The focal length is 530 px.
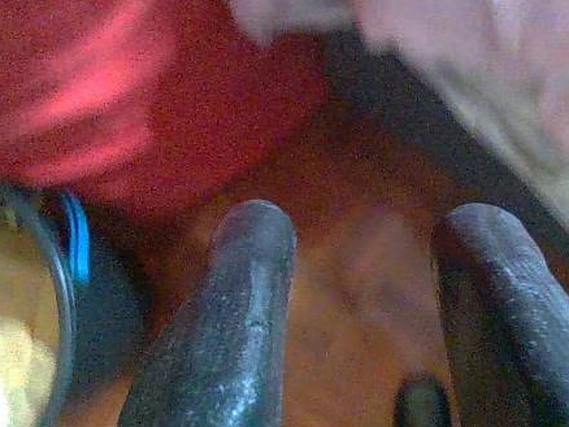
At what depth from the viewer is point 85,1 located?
30.4cm

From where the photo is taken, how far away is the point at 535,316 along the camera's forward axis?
6.4 centimetres

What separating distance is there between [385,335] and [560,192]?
1.040 ft

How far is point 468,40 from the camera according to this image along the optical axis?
33.3 cm

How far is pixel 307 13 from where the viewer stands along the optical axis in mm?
442

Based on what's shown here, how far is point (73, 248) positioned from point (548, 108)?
39.1 cm

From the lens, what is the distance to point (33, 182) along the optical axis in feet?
1.519

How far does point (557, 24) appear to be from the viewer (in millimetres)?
288

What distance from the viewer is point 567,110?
316 mm

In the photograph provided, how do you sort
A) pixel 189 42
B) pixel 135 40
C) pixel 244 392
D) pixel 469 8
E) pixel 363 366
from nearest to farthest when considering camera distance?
pixel 244 392, pixel 469 8, pixel 135 40, pixel 189 42, pixel 363 366

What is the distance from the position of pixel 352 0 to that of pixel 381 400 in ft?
1.571

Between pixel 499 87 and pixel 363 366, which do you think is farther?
pixel 363 366

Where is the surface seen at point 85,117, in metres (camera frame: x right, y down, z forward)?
(-0.154, -0.074, 0.415)

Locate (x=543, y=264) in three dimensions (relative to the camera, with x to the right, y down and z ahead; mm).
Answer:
(39, 8, 77)

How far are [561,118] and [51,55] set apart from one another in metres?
0.322

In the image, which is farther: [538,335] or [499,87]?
[499,87]

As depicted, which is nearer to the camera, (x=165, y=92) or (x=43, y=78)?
(x=43, y=78)

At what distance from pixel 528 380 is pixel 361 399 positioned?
63.1 cm

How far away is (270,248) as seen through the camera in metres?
0.086

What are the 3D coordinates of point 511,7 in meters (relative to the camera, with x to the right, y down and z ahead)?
(0.135, -0.123, 0.300)

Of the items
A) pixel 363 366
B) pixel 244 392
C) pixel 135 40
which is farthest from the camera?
pixel 363 366

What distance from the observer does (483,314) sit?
0.072 metres

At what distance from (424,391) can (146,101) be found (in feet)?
1.520
